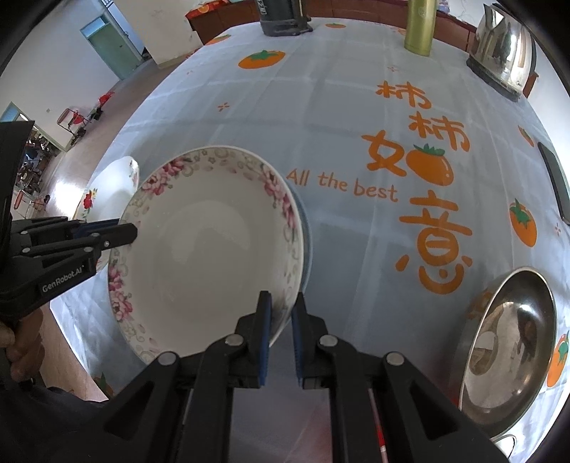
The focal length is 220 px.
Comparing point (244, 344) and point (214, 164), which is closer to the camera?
point (244, 344)

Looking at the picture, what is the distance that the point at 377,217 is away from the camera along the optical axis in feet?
0.550

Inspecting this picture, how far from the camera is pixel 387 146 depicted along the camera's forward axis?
0.186 m

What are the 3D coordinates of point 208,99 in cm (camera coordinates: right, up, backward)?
(-11.1, 23.0, -27.8)

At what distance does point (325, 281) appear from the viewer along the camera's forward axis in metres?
0.162

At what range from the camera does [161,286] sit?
0.168 metres

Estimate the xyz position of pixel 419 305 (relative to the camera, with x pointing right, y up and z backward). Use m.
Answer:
(0.109, -0.048, -0.139)

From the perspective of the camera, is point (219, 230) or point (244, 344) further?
point (219, 230)

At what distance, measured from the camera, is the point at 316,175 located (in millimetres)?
191

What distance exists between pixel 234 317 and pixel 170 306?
0.063 m

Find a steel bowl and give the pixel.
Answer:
[509, 352]

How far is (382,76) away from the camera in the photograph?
0.224 meters

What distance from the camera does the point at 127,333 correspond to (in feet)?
0.442

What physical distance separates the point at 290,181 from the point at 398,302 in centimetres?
14.0

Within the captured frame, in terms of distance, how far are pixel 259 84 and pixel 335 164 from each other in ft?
0.638

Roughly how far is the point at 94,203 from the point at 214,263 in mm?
271

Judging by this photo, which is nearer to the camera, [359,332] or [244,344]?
[244,344]

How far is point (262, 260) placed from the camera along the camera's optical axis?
14.8 centimetres
